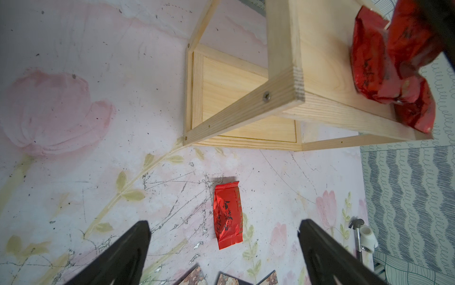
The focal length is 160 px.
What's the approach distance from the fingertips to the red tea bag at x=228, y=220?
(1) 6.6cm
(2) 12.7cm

(2)

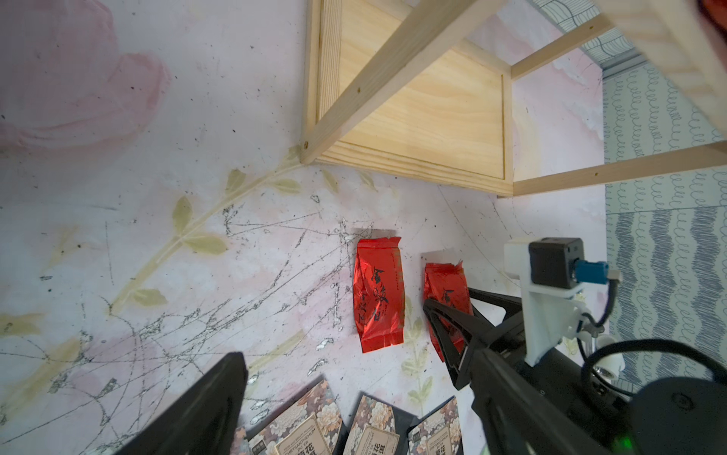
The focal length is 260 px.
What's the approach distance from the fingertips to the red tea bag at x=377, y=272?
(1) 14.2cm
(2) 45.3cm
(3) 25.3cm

(1)

